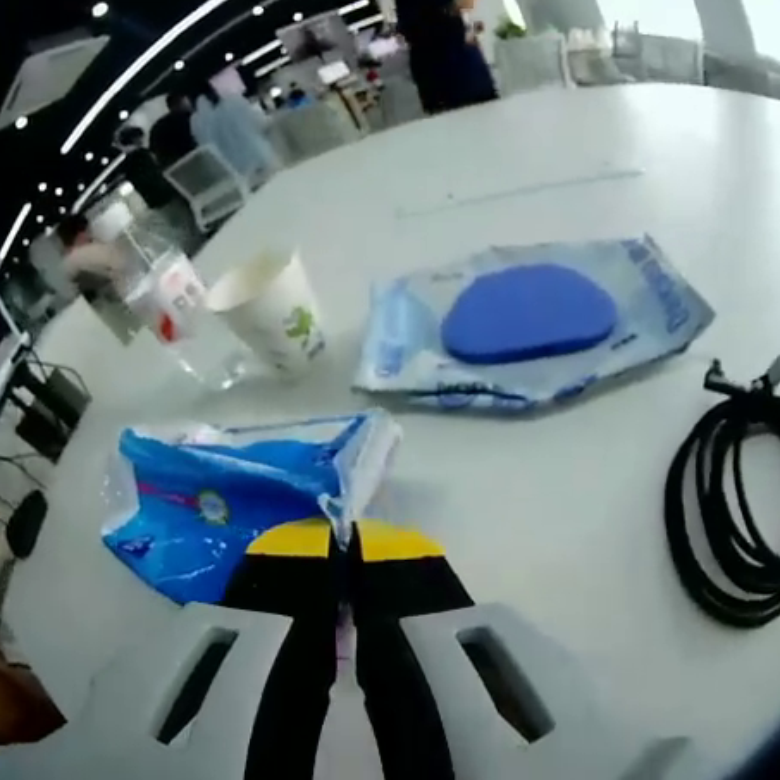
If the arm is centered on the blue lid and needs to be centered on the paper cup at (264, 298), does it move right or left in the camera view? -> left
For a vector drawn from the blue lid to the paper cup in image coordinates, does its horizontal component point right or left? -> left
